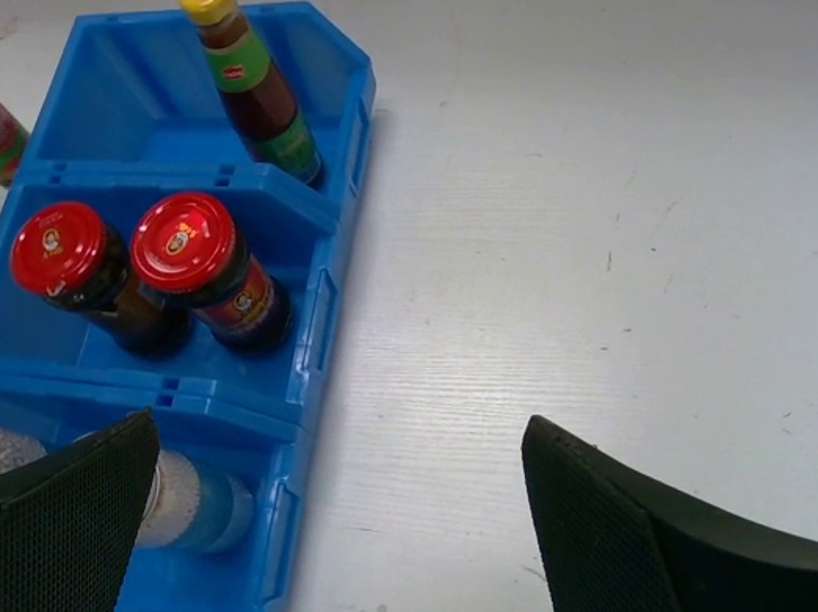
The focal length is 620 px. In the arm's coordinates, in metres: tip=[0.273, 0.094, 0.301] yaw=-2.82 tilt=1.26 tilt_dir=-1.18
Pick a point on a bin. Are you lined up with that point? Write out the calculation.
Bin: at (332, 295)
Going straight down, the gripper lands at: (447, 534)
Offset right in the picture: about -0.074 m
Offset up in the picture: about 0.171 m
Picture right, in the arm's axes = (cos(yaw), sin(yaw)) = (cos(-2.82), sin(-2.82)) = (-0.949, -0.316)
Picture up, in the arm's axes = (-sin(yaw), cos(yaw)) = (0.316, -0.949)
Move = offset right * picture right + offset up * picture up = -0.074 * (-0.949, -0.316) + 0.171 * (0.316, -0.949) = (0.124, -0.139) m
Goal = tip + move = (0.273, 0.094) + (0.124, -0.139) = (0.397, -0.045) m
Distance to move = sqrt(0.124^2 + (-0.139)^2) = 0.186 m
Lined up (within 0.02 m)? 0.186 >= 0.02, so no
